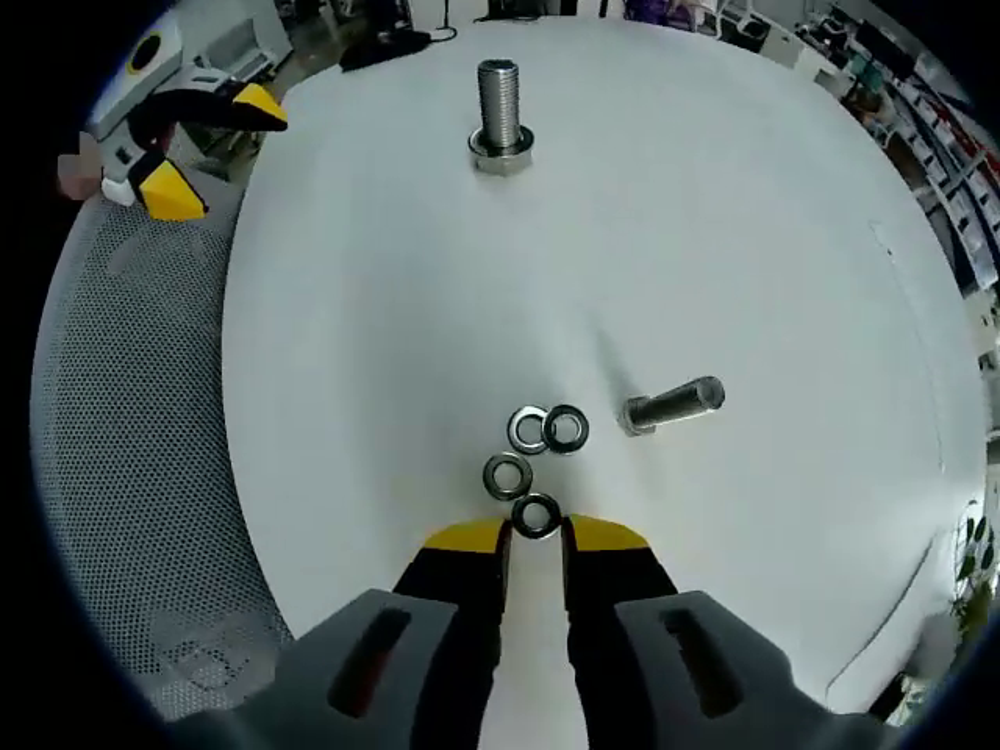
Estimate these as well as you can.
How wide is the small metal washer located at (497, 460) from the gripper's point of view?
I'd put it at 1.9 cm.

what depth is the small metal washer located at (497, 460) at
Close to 12.8 cm.

